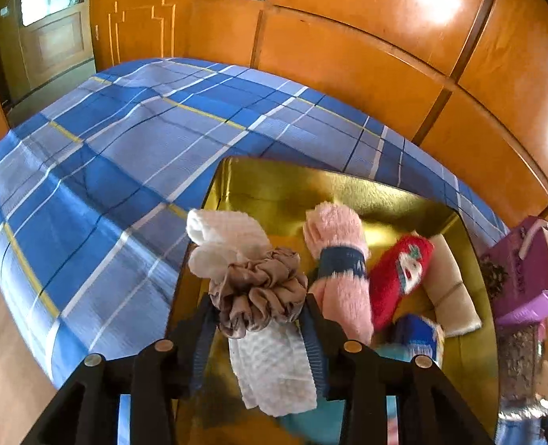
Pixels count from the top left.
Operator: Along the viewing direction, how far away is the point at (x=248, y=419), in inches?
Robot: 5.0 inches
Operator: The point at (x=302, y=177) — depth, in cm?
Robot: 22.2 centimeters
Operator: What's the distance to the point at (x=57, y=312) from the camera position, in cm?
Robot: 13.2 centimeters
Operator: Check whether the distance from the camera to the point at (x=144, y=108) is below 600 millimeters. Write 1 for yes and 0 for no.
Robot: 1
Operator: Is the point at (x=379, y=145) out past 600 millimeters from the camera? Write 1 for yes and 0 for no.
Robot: 0
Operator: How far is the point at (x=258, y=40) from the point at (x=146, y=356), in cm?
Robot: 56.7 centimeters
